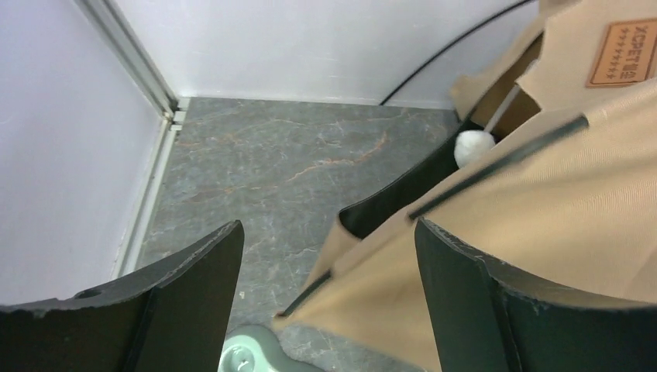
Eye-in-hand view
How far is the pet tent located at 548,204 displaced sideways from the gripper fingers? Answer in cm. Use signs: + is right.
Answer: +13.6
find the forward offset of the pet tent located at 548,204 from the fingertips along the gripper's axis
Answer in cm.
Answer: 4.2
